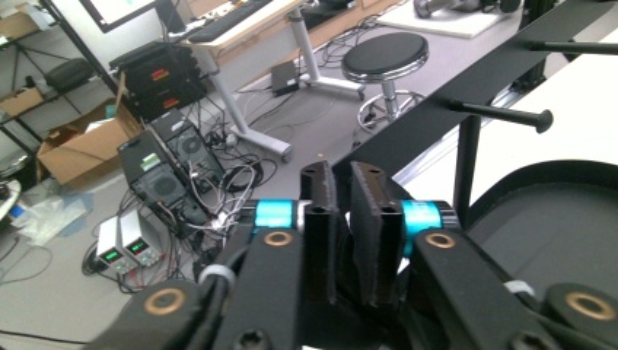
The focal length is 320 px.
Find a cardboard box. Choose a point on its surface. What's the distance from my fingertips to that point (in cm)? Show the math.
Where the fingertips would meet: pixel (337, 192), depth: about 11.2 cm
Cardboard box: pixel (77, 153), depth: about 187.7 cm
Forward = object depth - fingertip depth = 187.7 - 11.2 = 176.5 cm
Right of the fingertips: about -138.9 cm
Down from the fingertips: about -12.7 cm
Distance = sqrt(forward^2 + right^2 + down^2) = sqrt(176.5^2 + (-138.9)^2 + (-12.7)^2) = 225.0 cm
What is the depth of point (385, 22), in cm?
242.7
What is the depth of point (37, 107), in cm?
208.9
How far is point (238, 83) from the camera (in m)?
1.707
